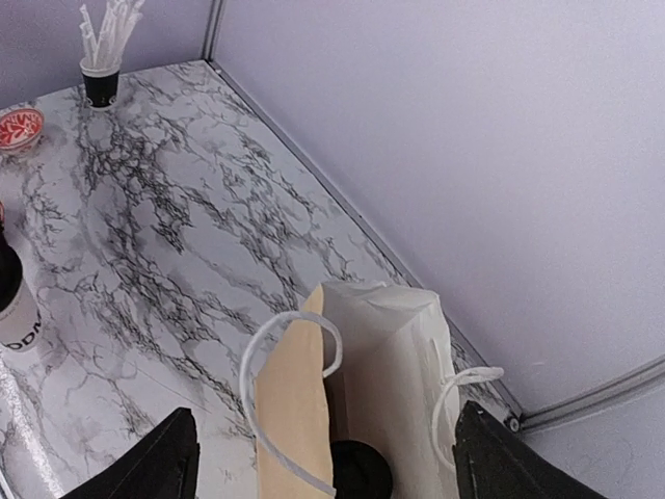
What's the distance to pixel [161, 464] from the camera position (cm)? 6.8 centimeters
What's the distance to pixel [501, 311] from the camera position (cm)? 55.7 centimeters
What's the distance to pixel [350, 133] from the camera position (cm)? 65.7 centimeters
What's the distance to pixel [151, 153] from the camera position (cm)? 61.2 centimeters
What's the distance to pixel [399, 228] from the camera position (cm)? 65.9 centimeters
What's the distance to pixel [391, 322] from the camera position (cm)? 32.7 centimeters
